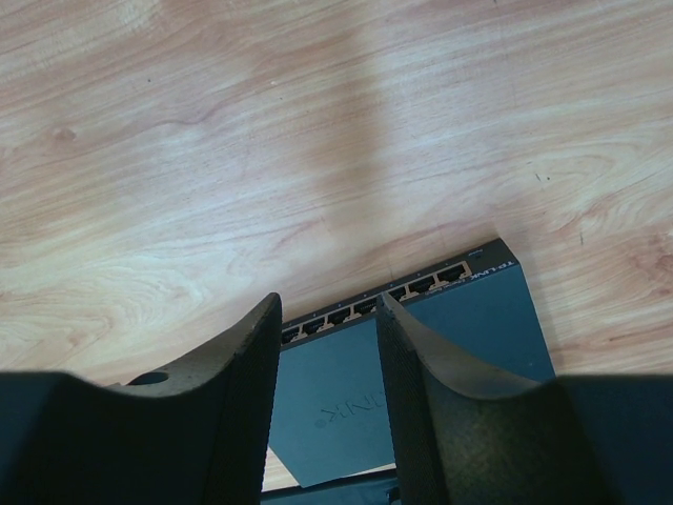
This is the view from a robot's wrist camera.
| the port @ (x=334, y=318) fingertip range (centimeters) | 6 |
